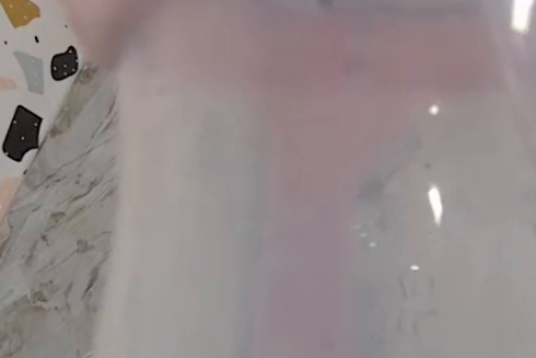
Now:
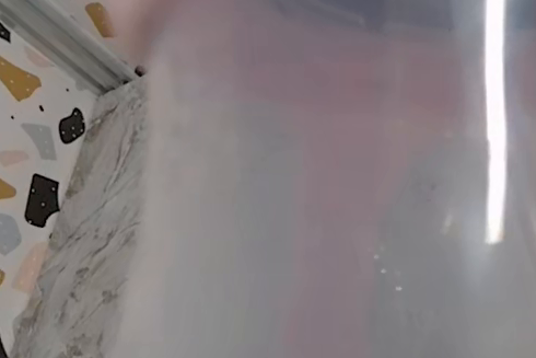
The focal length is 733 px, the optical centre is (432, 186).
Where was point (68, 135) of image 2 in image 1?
[59, 72]
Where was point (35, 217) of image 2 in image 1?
[13, 149]
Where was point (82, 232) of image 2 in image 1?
[62, 175]
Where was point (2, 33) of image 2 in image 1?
out of view
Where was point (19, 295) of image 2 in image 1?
out of view
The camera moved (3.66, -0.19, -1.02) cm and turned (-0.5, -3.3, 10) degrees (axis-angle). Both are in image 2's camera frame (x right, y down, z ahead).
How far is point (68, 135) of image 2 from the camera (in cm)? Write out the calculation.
Same point in image 1: (59, 72)
Lens distortion: small, but non-square pixels can throw off triangulation
Depth by eye ≈ 81.9 cm
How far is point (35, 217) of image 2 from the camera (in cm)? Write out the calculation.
Same point in image 1: (13, 149)
Lens distortion: small
With the camera's turn undone = (13, 149) rotated by (0.5, 3.3, -10) degrees = (66, 211)
Parallax in x = 66 - 35 = 31 px
Pixels from centre = 66 - 432 = -366 px
Depth = (focal length × move right - pixels from centre × move ahead) / parallax = (733 × 3.66 - (-366) × (-1.02)) / 31 = (2682.78 - 373.32) / 31 = 2309.46 / 31 = 74.5 cm
